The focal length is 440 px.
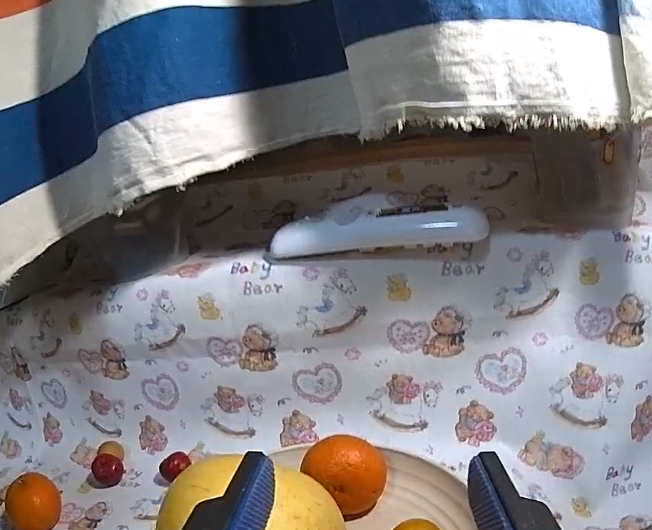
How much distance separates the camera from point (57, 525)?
0.804 feet

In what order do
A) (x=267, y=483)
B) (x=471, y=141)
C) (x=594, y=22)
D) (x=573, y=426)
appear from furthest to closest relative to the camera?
(x=471, y=141)
(x=573, y=426)
(x=594, y=22)
(x=267, y=483)

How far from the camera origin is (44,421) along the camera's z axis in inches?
14.11

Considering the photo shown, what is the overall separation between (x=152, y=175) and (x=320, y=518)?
7.80 inches

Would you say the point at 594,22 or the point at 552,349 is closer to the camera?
the point at 594,22

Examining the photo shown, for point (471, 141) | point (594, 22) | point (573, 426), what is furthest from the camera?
point (471, 141)

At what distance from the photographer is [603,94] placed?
184 mm

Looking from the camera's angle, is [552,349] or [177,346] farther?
[177,346]

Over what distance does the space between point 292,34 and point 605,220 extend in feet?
0.846

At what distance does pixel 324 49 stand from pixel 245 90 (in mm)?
69

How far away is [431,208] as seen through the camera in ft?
0.874

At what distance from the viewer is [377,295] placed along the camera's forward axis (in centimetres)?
28.0

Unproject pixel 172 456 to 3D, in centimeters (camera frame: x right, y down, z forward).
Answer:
(-11.8, 13.6, 29.0)

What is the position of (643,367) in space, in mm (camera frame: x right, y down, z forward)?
(215, 61, 235)

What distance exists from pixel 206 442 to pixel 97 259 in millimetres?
238

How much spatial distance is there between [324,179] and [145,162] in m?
0.200

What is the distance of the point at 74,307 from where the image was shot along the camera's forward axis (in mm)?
324

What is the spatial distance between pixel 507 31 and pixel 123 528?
376 mm

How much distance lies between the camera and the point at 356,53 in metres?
0.221

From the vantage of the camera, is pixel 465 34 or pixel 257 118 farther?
pixel 257 118

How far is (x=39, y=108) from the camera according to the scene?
0.254 m

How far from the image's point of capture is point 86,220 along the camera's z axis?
284mm

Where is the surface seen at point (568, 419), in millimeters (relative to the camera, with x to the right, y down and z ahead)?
(165, 100, 250)
